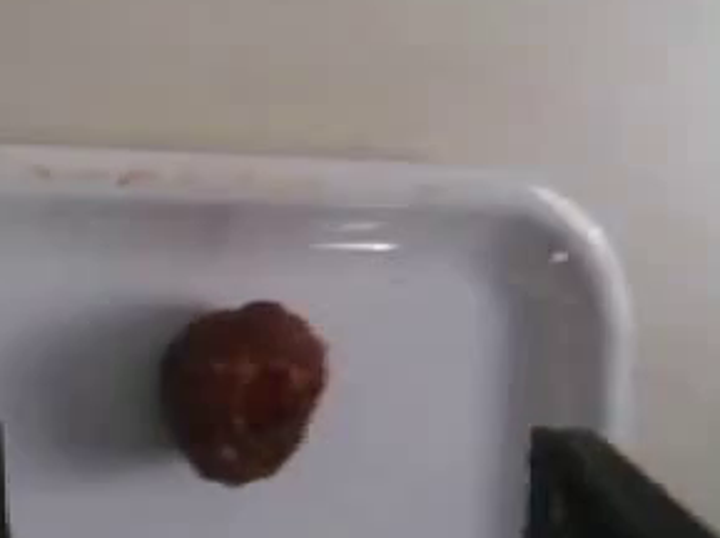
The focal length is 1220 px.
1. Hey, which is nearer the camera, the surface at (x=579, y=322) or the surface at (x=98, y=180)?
the surface at (x=98, y=180)
